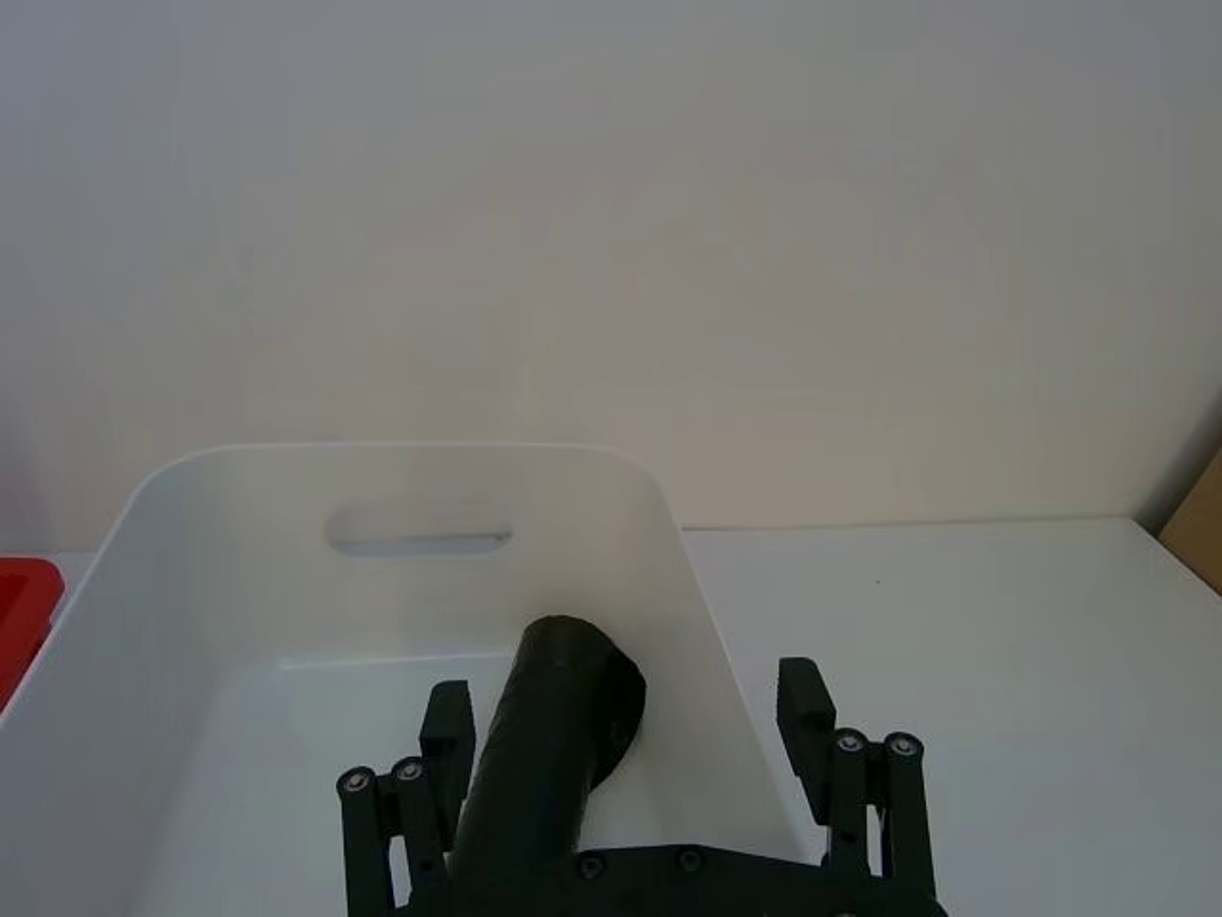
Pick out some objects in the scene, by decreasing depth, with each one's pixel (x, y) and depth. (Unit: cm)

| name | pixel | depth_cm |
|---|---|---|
| brown cardboard box | [1194, 532] | 48.8 |
| white plastic bin | [254, 627] | 33.4 |
| black cylinder | [569, 707] | 30.7 |

